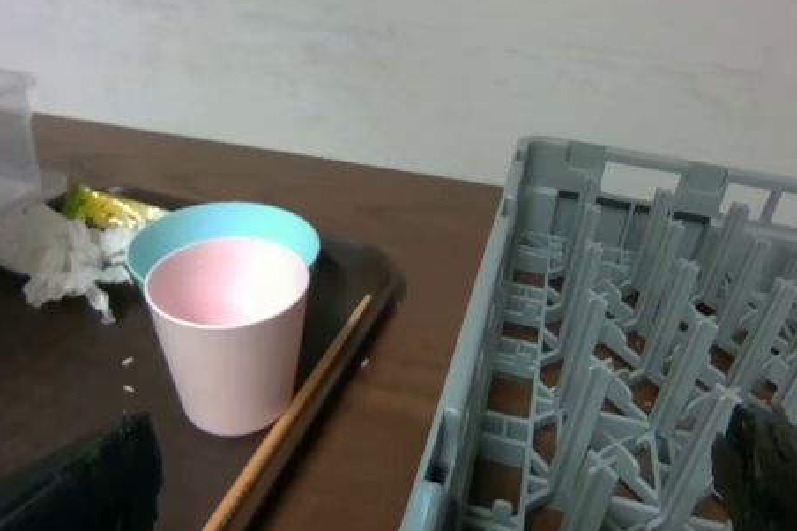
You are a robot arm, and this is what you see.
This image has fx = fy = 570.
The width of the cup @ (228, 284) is 0.062 m.
